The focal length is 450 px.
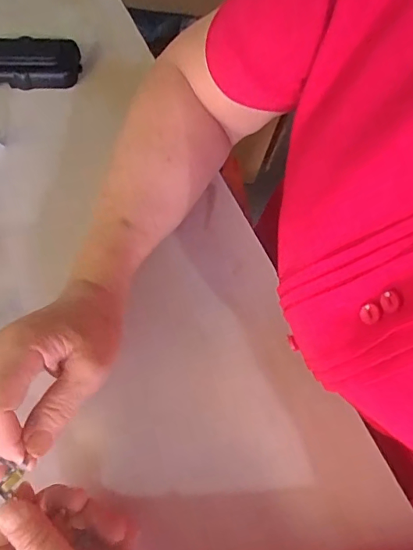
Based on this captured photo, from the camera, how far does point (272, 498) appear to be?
0.35 meters

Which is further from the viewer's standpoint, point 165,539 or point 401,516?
point 401,516

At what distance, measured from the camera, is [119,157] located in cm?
36.2

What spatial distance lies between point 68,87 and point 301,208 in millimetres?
309

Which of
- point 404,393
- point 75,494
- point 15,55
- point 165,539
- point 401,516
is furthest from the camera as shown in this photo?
point 15,55

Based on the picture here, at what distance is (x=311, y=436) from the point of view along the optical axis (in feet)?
1.21

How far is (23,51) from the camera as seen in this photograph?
1.468 ft

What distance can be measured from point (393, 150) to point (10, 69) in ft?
1.26

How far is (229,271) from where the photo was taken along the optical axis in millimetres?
417

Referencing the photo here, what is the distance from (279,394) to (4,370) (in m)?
0.22

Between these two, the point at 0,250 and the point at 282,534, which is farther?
the point at 0,250

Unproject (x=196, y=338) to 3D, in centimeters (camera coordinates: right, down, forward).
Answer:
(-1.0, 5.7, 39.1)

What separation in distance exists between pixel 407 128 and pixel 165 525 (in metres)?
0.31

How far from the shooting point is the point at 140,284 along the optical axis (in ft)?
1.34

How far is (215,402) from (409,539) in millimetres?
176

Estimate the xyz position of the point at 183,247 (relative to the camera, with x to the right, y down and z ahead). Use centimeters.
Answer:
(-2.3, -2.5, 42.2)

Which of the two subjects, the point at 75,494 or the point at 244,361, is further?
the point at 244,361

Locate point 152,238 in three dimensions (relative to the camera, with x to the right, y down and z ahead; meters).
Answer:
(-0.046, -0.030, 0.370)

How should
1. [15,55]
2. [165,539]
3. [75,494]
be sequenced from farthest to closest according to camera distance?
1. [15,55]
2. [165,539]
3. [75,494]

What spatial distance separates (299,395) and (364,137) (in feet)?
0.69

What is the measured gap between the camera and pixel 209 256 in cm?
42.1

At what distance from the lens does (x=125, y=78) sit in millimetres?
480

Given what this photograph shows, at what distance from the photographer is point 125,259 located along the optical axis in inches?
13.55
